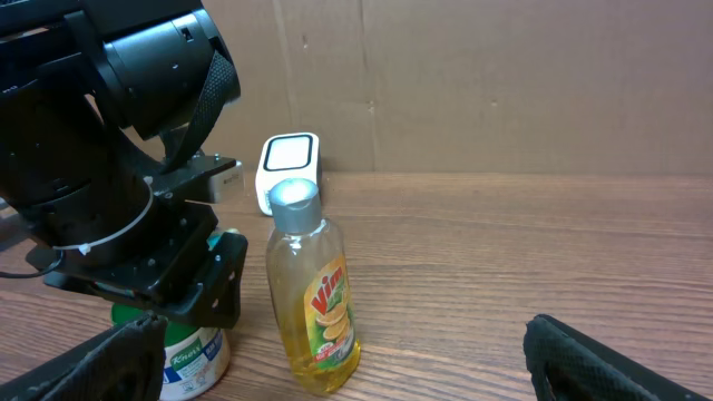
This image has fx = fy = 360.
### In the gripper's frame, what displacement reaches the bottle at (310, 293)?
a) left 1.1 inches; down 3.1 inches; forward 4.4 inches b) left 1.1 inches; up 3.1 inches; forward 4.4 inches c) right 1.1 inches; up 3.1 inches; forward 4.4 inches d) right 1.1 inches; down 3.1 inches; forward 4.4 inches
a)

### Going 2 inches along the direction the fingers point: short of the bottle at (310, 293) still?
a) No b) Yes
b)

